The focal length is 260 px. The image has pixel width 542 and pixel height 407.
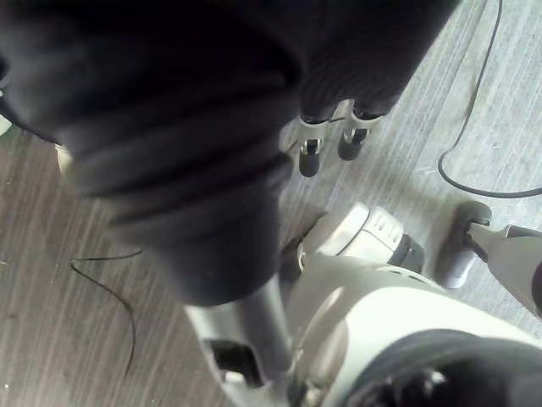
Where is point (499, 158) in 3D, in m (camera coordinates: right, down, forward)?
(0.503, -0.119, 0.549)

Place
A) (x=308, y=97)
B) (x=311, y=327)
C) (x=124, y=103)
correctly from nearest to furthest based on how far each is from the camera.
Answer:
(x=124, y=103)
(x=308, y=97)
(x=311, y=327)

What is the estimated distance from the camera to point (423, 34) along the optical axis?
0.070m

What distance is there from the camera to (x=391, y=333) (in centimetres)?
11.3

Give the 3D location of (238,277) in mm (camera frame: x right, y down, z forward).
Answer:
(-7, 16, 64)

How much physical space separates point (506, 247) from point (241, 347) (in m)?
0.516

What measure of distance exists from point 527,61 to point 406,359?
0.778 meters

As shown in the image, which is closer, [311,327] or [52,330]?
[311,327]

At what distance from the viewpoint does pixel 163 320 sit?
2.218 ft

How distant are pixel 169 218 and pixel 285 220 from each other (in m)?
0.565

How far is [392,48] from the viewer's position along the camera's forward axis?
74mm

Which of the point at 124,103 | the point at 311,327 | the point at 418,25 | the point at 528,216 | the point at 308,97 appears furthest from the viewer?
the point at 528,216

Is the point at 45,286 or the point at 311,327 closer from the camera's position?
the point at 311,327

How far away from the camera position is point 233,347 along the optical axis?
2.79 inches

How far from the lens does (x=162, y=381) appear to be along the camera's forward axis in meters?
0.696

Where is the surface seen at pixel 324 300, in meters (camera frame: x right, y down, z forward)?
(0.043, 0.063, 0.185)

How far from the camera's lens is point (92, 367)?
719 mm

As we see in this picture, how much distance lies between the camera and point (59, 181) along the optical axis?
2.204 feet

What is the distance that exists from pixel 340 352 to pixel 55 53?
131 mm

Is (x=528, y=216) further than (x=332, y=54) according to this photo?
Yes

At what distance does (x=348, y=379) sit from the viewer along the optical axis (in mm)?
101

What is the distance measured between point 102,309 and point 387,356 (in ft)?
2.672

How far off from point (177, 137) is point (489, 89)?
73.7 centimetres
